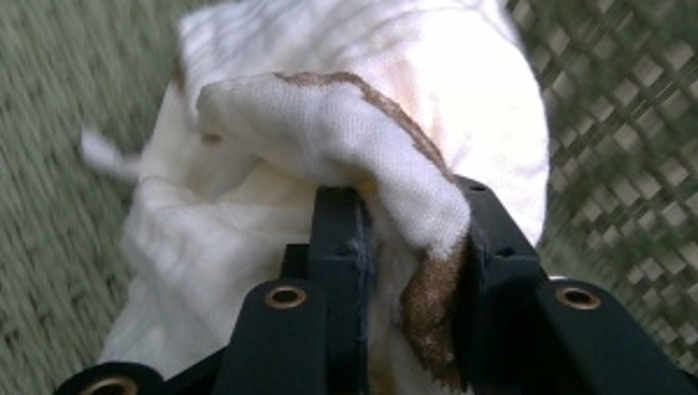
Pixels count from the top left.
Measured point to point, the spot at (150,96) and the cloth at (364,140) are 12.6 cm apart.
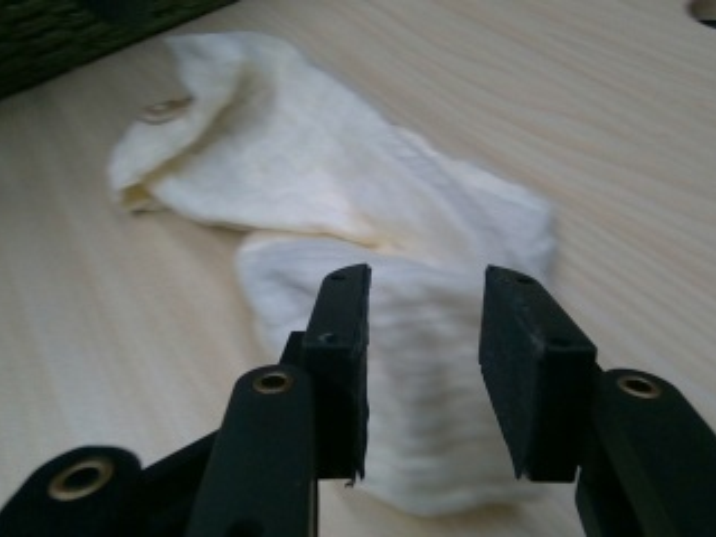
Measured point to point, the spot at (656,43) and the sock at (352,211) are 20.9 cm apart.
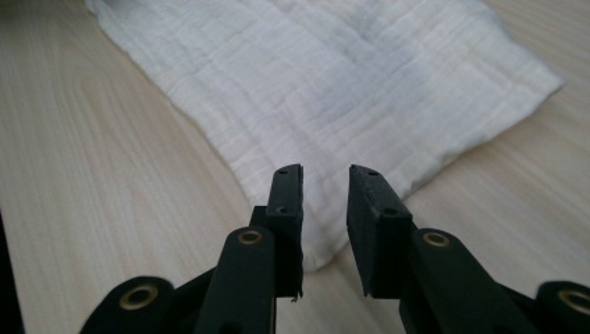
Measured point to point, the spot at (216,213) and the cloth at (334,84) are 9.7 cm apart.
